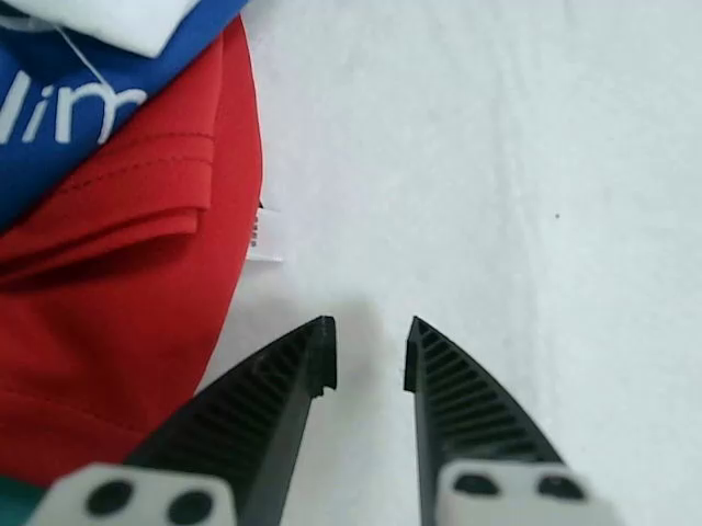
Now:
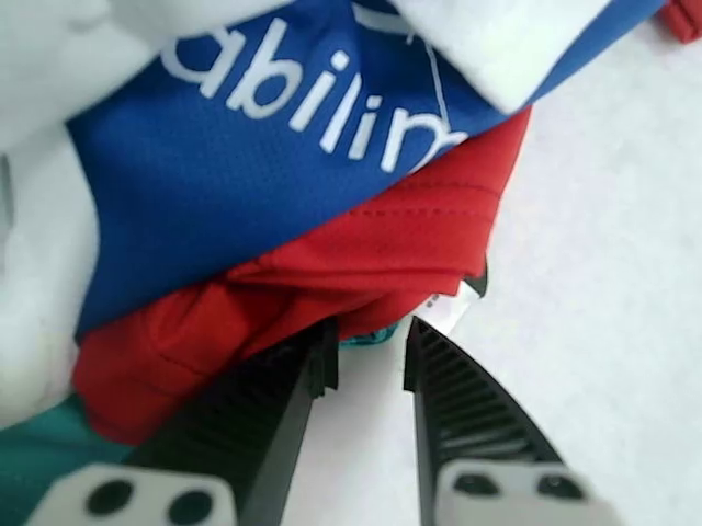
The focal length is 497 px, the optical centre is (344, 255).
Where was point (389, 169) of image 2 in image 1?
[66, 140]
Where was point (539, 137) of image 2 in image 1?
[265, 73]
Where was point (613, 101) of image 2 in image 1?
[318, 16]
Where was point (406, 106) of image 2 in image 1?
[68, 84]
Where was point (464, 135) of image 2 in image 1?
[139, 92]
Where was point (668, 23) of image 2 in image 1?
out of view
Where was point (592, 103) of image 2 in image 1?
[301, 25]
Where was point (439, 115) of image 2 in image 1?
[98, 81]
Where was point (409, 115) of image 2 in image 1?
[73, 90]
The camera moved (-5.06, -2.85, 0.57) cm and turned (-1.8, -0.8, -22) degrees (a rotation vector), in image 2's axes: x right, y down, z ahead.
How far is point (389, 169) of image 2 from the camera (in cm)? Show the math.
Match in image 1: (66, 140)
Lens distortion: small
Corrected for the turn = (66, 140) rotated by (1.8, 0.8, 22) degrees = (138, 29)
Parallax in x = 138 − 389 = -251 px
Pixels from centre = 138 − 344 = -206 px
Depth = (focal length × move right − pixels from centre × move ahead) / parallax = (497 × (-5.06) − (-206) × 0.57) / (-251) = (-2514.82 − (-117.42)) / (-251) = -2397.4 / (-251) = 9.6 cm
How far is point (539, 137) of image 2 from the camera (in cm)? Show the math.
Match in image 1: (265, 73)
Lens distortion: small
Corrected for the turn = (265, 73) rotated by (1.8, 0.8, 22) degrees = (349, 40)
Parallax in x = 349 − 539 = -190 px
Pixels from centre = 349 − 344 = 5 px
Depth = (focal length × move right − pixels from centre × move ahead) / parallax = (497 × (-5.06) − 5 × 0.57) / (-190) = (-2514.82 − 2.85) / (-190) = -2517.67 / (-190) = 13.3 cm
